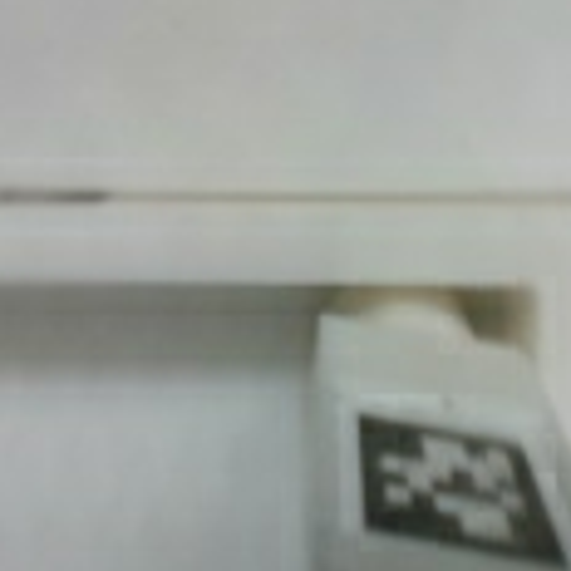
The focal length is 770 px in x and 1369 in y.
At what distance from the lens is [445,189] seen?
4.48 inches

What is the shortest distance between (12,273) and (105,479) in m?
0.04

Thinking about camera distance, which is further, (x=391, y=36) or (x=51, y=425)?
(x=51, y=425)

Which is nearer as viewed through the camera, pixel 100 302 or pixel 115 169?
pixel 115 169

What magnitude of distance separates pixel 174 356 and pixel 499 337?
0.194ft

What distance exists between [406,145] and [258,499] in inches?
2.08

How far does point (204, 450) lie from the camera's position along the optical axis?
14.6 centimetres

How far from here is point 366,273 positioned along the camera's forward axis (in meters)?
0.12

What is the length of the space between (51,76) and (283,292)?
4.5 centimetres

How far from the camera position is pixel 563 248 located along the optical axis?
0.11m

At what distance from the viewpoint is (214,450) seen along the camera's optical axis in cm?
14.6

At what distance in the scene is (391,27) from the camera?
11.2cm

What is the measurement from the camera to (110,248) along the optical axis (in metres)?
0.12

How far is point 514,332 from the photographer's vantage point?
0.12 metres

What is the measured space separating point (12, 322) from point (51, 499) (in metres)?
0.02

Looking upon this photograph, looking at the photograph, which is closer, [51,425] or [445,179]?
[445,179]

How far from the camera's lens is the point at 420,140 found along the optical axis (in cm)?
11.3

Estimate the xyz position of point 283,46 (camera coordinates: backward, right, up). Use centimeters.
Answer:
(-11.3, 0.0, 1.9)

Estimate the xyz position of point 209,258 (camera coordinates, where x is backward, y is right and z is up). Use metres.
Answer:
(-0.117, -0.011, 0.002)

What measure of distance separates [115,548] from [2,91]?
5.4cm

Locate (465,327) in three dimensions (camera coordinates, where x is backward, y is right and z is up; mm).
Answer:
(-122, 29, -4)
